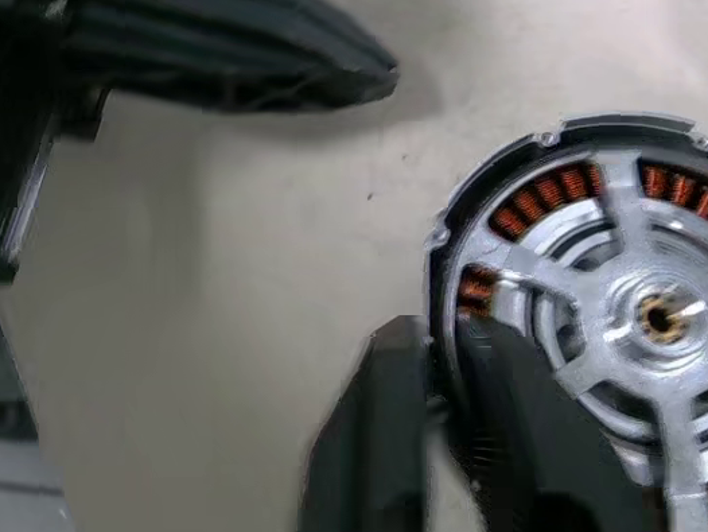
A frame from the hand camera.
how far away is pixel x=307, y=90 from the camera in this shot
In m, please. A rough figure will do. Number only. 0.12
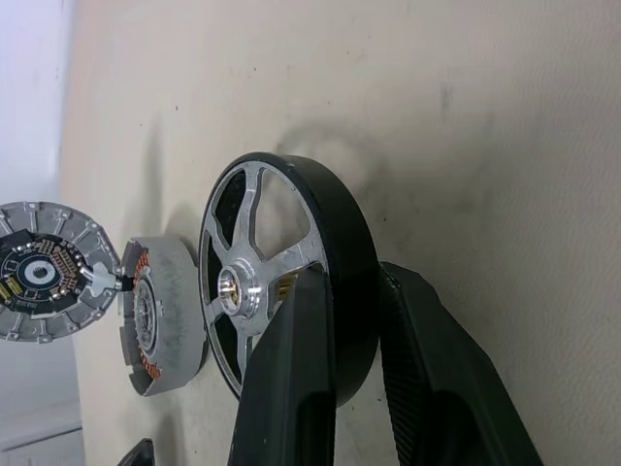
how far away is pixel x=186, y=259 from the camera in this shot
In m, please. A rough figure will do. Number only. 0.21
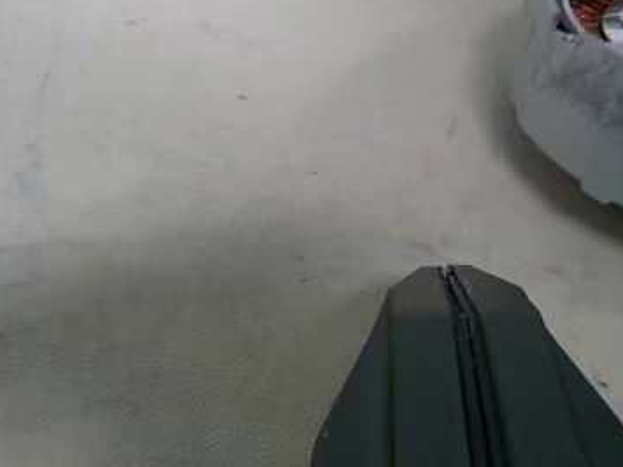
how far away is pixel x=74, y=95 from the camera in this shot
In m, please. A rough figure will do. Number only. 0.14
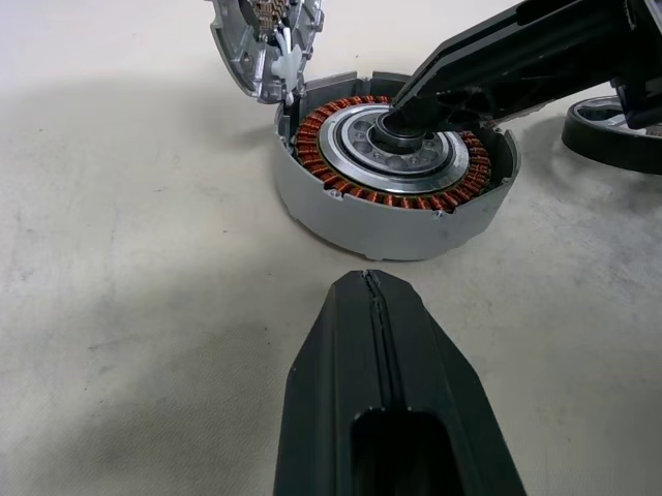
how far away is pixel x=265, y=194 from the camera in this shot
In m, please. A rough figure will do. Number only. 0.17
